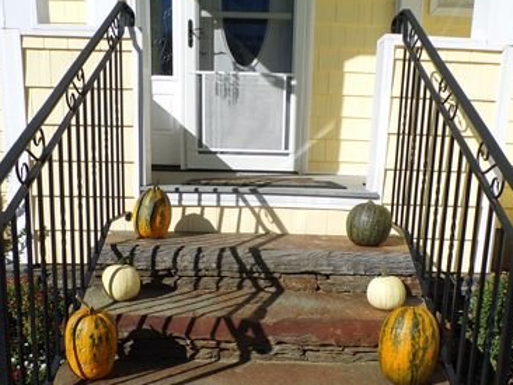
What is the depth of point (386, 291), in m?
2.629
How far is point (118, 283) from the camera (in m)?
2.613
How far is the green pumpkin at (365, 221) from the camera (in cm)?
306.1
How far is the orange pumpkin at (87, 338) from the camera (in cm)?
216.2
